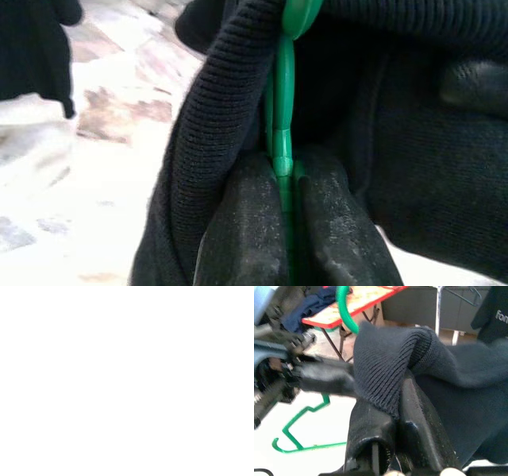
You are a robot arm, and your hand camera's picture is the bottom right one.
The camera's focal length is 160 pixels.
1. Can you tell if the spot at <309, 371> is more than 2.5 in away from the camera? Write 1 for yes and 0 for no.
1
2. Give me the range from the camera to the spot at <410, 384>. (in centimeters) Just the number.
6.6
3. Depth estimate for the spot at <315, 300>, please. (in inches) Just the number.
27.5
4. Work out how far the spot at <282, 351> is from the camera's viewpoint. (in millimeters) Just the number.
126
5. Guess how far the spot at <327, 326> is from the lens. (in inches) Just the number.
25.2
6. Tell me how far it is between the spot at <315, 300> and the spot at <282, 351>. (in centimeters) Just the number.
69.2
